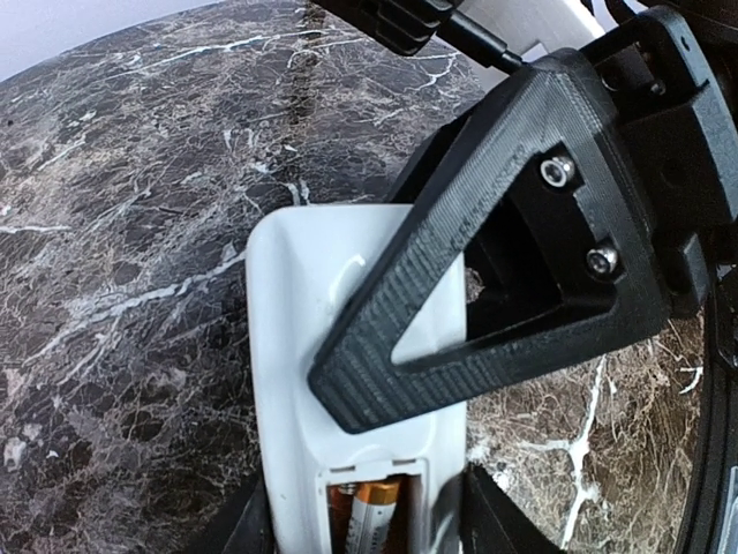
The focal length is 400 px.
Distance between the copper-and-gold battery at <369, 508> and the point at <232, 507> please
~32mm
Depth order question: does the copper-and-gold battery at <369, 508> come after the point at <103, 517> going away from the camera?
no
Depth estimate for the point at <603, 297>, please.
~74mm
Looking from the camera, how much further away is the point at <189, 158> than the point at <232, 507>?
~174mm
Depth ordering question: the point at <368, 282> in front of the point at <617, 403> relative to the camera?
yes
How distant is the point at <189, 158> from the point at <617, 403>?
~329mm
Let me know the depth of the point at <626, 159>.
~66mm
